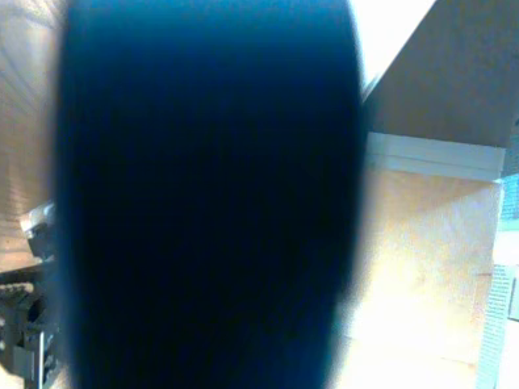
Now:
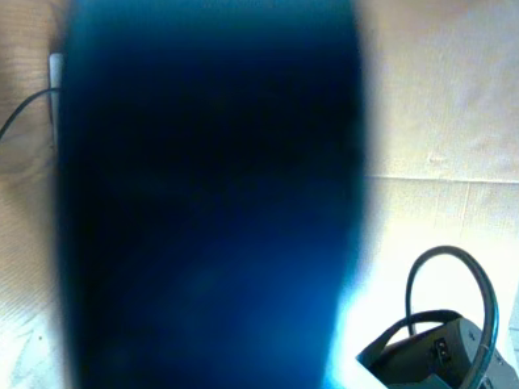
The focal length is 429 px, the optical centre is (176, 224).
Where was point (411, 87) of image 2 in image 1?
[372, 265]
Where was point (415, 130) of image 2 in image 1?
[374, 300]
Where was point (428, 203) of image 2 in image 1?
[384, 364]
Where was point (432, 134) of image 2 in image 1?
[388, 306]
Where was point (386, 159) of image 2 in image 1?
[350, 320]
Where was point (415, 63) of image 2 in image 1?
[376, 248]
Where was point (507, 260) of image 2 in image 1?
out of view
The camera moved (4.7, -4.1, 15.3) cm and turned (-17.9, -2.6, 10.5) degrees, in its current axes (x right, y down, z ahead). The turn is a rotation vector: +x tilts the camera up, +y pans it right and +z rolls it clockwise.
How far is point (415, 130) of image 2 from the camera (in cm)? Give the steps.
Same point in image 1: (374, 300)
Lens distortion: small
Without the rotation = (374, 300) rotated by (17.9, 2.6, -10.5) degrees = (398, 125)
Shift in x = 398 − 415 = -17 px
Pixels from centre = 398 − 176 = 222 px
Depth = (focal length × move right − pixels from centre × move ahead) ÷ shift = (429 × 4.7 − 222 × 15.3) ÷ (-17) = (2016.3 − 3396.6) ÷ (-17) = -1380.3 ÷ (-17) = 81.2 cm
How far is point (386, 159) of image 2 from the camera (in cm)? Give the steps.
Same point in image 1: (350, 320)
Lens distortion: small
Without the rotation = (350, 320) rotated by (17.9, 2.6, -10.5) degrees = (374, 150)
Shift in x = 374 − 386 = -12 px
Pixels from centre = 374 − 176 = 198 px
Depth = (focal length × move right − pixels from centre × move ahead) ÷ shift = (429 × 4.7 − 198 × 15.3) ÷ (-12) = (2016.3 − 3029.4) ÷ (-12) = -1013.1 ÷ (-12) = 84.4 cm
